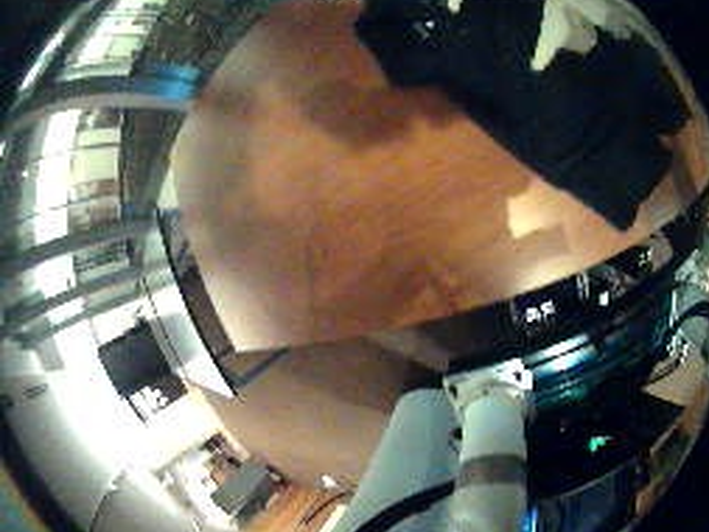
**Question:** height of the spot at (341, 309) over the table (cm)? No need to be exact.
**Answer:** 0

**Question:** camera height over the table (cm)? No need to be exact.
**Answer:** 23

